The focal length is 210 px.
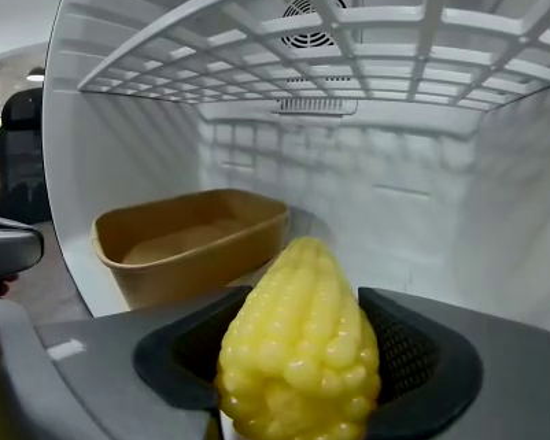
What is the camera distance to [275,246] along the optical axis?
192mm

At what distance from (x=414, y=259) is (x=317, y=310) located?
160 mm

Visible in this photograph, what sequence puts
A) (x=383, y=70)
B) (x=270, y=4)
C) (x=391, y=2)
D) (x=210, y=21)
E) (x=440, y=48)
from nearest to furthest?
(x=440, y=48) < (x=383, y=70) < (x=391, y=2) < (x=270, y=4) < (x=210, y=21)

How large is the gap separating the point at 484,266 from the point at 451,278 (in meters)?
0.04

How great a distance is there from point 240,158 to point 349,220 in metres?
0.17

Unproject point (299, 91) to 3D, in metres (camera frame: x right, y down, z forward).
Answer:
(0.021, -0.123, 0.173)

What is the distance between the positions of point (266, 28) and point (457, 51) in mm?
95

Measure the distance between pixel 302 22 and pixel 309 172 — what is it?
171 mm

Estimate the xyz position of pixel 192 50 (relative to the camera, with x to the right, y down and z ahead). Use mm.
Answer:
(-54, -98, 96)

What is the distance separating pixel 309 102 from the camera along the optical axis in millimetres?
205

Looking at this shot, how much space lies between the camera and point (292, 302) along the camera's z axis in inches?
3.76

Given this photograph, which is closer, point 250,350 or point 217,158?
point 250,350

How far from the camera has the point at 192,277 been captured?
0.14 m

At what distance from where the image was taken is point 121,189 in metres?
0.23

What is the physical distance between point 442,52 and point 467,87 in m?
0.04

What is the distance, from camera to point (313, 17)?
60 mm

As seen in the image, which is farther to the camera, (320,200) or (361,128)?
(320,200)

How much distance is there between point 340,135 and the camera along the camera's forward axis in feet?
0.65

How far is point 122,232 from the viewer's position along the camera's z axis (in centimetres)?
18.5

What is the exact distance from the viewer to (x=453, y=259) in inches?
6.56

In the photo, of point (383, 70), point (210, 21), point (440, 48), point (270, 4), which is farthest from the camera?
point (210, 21)

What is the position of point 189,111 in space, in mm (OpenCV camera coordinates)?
(-131, -154, 273)
